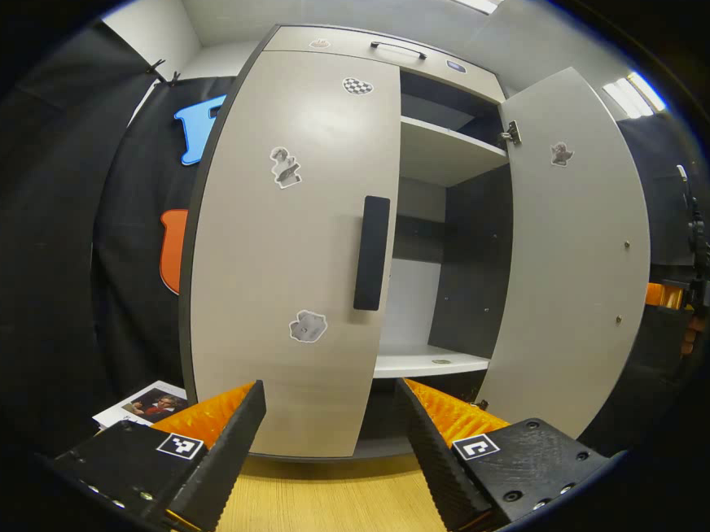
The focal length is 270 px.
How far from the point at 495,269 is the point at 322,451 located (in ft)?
1.586

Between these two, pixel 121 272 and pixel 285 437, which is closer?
pixel 285 437

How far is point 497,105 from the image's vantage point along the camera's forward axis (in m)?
0.386

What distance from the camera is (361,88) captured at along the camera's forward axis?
311 mm

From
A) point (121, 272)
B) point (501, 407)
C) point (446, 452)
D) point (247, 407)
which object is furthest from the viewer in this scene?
point (121, 272)

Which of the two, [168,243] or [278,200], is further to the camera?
[168,243]

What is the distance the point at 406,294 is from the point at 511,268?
0.297 metres

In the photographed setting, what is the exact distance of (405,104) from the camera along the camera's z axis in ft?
1.529

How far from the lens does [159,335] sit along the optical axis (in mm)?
569

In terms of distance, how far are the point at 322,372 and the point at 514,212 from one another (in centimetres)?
43.1

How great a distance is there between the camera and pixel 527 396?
1.009ft

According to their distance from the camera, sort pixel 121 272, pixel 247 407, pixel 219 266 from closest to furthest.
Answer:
pixel 247 407 → pixel 219 266 → pixel 121 272

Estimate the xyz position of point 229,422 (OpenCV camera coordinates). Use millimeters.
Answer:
(-55, 80, 87)

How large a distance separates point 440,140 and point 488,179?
0.561 feet

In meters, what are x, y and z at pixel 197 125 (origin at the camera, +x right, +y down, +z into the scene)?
(-0.498, -0.525, 0.611)

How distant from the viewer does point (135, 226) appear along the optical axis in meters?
0.540

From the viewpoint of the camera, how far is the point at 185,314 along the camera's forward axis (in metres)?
0.268

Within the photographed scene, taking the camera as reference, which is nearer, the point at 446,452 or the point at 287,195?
the point at 446,452

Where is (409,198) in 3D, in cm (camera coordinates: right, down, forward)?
(14.2, -19.4, 63.5)

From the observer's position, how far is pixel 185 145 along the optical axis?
0.606 meters

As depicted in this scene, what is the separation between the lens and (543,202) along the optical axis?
327 mm

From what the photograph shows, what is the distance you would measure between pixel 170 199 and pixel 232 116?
496 millimetres

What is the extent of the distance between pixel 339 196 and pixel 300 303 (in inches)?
6.07
